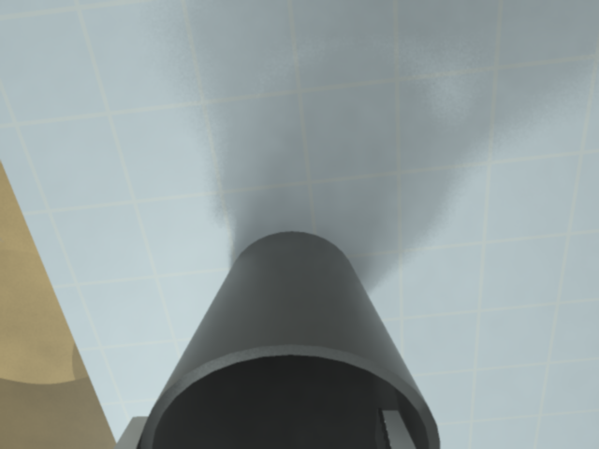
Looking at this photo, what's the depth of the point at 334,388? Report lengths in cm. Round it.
18 cm
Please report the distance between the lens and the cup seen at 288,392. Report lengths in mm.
183 mm
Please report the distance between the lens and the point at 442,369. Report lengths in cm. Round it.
22 cm
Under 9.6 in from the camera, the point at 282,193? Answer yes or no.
yes
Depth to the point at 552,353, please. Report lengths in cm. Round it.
22 cm
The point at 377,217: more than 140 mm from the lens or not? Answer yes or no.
yes
